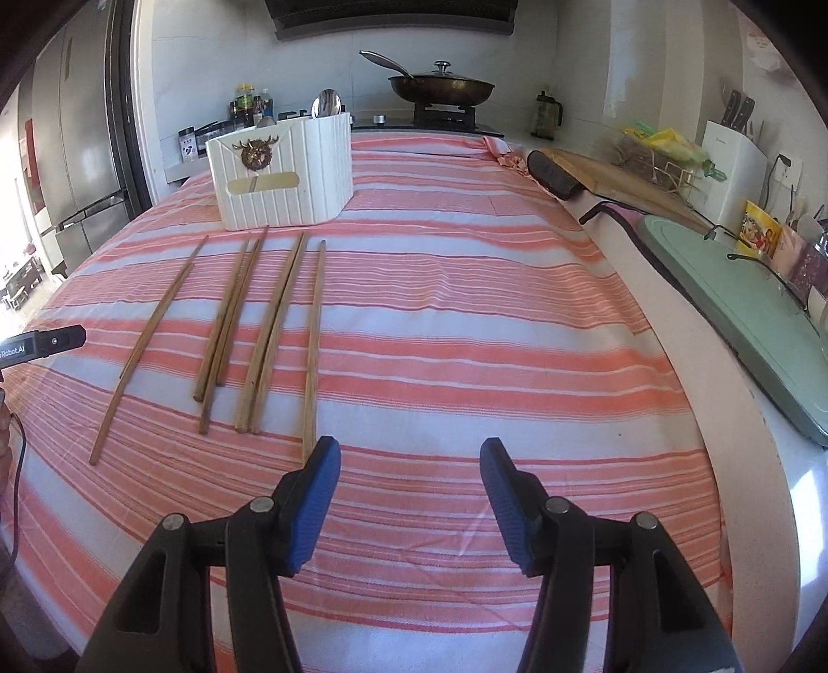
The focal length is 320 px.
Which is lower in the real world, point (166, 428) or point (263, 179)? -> Point (166, 428) is lower.
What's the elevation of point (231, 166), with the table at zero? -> Its height is 8.4 centimeters.
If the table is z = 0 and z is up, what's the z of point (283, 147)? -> Its height is 9.6 centimeters.
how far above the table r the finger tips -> The drop is 1.9 centimeters.
